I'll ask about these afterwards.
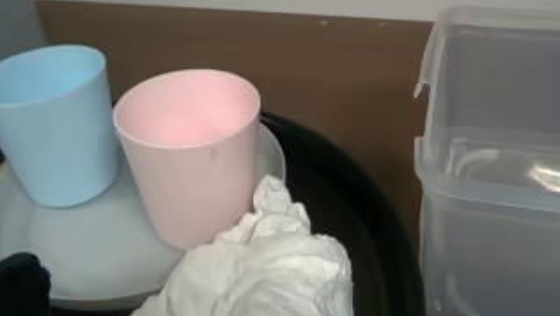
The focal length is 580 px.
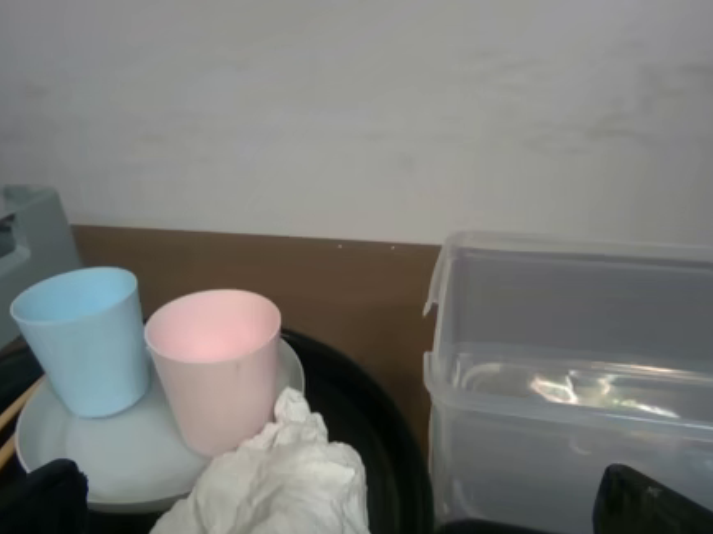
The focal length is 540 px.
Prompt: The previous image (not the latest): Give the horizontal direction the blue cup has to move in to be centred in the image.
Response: right

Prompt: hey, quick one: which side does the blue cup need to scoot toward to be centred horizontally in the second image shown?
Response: right

